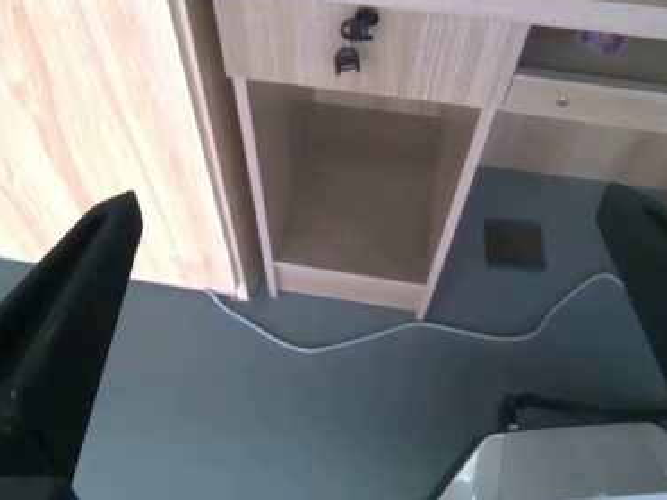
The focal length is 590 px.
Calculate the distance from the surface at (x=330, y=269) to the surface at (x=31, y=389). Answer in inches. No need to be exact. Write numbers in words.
thirty-five inches
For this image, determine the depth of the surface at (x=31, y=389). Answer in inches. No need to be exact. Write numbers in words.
three inches
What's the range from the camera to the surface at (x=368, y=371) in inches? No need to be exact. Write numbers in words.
forty-one inches
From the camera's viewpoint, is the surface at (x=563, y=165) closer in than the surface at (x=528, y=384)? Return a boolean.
false
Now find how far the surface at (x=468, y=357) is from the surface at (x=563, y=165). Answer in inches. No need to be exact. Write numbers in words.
eighteen inches
